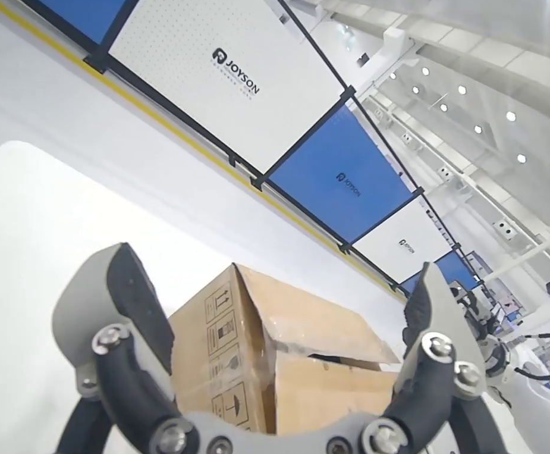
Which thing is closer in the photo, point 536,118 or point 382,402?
point 382,402

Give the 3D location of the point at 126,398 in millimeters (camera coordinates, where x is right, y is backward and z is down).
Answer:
(-34, -60, 39)

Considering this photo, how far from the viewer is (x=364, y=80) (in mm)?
5588

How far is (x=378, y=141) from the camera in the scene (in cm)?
260.1

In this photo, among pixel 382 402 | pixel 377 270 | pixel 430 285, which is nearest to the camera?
pixel 430 285

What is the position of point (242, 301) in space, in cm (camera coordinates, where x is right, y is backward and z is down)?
(-3.4, -30.3, 8.1)

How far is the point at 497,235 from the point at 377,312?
4.241 metres

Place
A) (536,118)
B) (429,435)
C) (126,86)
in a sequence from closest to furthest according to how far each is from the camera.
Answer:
(429,435) < (126,86) < (536,118)

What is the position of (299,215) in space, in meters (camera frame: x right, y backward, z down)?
(0.267, -3.016, -0.123)

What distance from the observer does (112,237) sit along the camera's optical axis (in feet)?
1.418

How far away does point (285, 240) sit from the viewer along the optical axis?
8.047 feet

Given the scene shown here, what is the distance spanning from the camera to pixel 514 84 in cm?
481.3

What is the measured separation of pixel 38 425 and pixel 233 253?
1.546 m

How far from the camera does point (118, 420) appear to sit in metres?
0.059

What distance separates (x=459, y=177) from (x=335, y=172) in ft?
15.428

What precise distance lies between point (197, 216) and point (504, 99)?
241.64 inches

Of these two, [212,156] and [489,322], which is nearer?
[489,322]

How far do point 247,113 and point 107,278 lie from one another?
7.855ft

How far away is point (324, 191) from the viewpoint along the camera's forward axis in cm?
285.6

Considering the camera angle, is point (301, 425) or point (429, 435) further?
point (301, 425)

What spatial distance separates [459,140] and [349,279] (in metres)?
5.257

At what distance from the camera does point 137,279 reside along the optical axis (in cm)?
9.4

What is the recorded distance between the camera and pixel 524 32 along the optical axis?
13.811 ft
